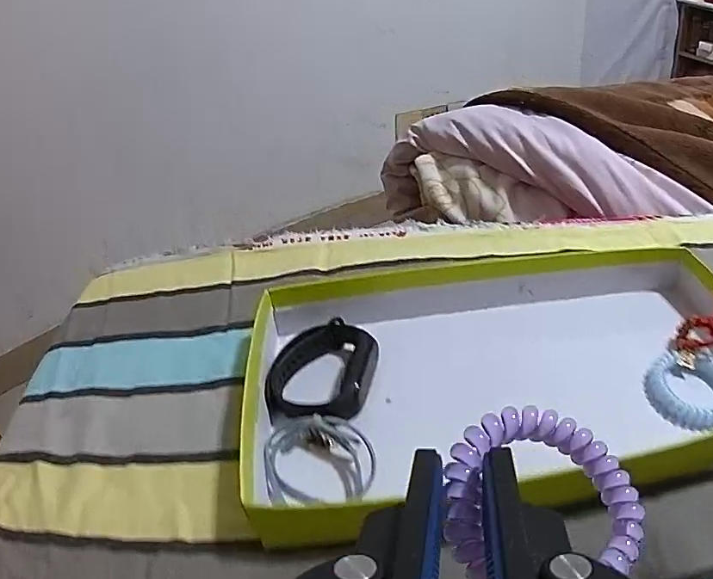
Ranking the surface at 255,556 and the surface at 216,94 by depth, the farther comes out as the surface at 216,94.
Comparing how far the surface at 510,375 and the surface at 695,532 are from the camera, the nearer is the surface at 695,532.
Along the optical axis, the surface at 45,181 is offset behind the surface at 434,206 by 0.340m.
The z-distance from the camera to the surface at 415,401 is 0.266m.
